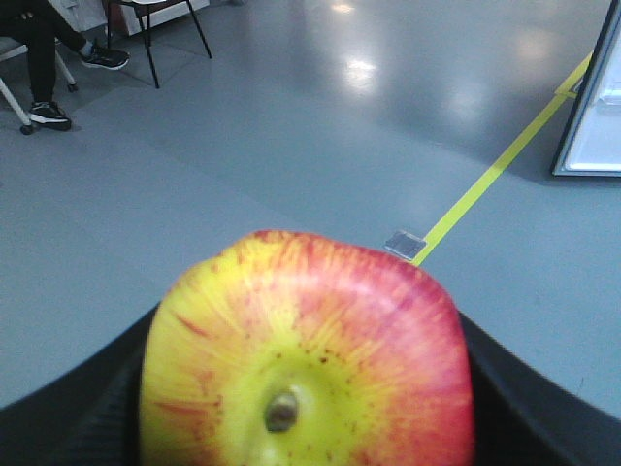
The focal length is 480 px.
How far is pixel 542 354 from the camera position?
4.574 feet

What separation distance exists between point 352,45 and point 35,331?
249.0cm

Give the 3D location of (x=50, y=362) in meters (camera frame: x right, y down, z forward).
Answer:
(-0.770, 0.434, 1.447)

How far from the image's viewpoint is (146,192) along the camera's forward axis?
6.729 feet

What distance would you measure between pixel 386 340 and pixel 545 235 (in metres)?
1.882

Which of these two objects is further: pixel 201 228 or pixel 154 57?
pixel 154 57

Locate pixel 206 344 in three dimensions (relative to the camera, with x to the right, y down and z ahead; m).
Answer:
(-0.018, 0.022, 0.084)

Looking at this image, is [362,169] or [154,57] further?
[154,57]

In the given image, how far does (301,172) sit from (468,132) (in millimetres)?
846

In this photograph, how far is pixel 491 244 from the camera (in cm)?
174.0

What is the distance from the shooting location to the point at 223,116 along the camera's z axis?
2.508 metres

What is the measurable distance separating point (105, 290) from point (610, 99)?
1.866 metres

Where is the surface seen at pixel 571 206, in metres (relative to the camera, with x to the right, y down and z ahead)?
(1.021, -0.045, 1.875)

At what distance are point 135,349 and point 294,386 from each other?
0.101 feet

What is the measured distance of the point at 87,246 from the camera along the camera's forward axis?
1.821 meters

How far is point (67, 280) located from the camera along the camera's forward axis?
169.4 cm

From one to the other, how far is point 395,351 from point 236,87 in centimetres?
281.1

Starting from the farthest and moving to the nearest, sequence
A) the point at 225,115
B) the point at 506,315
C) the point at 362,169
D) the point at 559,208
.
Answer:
the point at 225,115, the point at 362,169, the point at 559,208, the point at 506,315

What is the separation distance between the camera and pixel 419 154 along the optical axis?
7.163 ft

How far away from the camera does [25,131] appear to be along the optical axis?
2.406 m

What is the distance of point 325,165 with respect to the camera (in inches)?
84.59

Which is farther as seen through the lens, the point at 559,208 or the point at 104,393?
the point at 559,208

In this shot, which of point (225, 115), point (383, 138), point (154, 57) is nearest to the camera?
point (383, 138)
